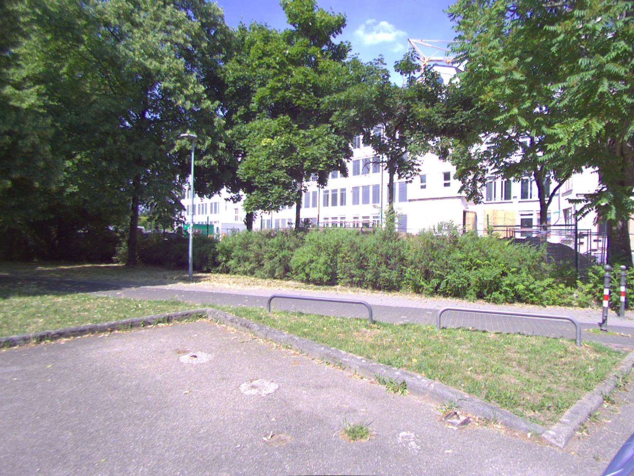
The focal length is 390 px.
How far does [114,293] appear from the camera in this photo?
392 inches

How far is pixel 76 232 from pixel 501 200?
126 ft

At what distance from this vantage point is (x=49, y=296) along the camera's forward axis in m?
9.29

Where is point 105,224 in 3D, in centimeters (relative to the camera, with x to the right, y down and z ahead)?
(-1056, -65, 2017)

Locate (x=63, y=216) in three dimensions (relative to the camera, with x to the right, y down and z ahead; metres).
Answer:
(-12.49, -1.03, 20.02)

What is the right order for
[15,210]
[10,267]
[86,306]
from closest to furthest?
1. [86,306]
2. [15,210]
3. [10,267]

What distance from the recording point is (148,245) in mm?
17916

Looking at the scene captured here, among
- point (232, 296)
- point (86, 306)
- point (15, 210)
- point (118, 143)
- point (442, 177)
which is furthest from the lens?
point (442, 177)

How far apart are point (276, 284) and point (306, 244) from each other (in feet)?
7.08

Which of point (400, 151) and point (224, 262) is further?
point (224, 262)

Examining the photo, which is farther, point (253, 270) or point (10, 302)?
point (253, 270)

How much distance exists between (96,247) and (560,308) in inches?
743

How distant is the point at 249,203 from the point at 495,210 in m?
36.1

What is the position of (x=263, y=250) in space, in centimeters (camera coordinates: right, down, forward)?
(-178, 39, 1337)

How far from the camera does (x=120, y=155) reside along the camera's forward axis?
44.8 ft

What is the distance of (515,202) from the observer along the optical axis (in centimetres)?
4037

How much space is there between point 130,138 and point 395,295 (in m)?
11.4

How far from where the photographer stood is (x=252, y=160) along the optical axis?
1333cm

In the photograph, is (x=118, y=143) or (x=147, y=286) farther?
(x=118, y=143)

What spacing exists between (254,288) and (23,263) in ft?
42.9

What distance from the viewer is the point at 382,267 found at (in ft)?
34.3

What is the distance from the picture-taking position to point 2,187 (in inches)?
382

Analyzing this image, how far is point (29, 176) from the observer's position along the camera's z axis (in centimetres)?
956
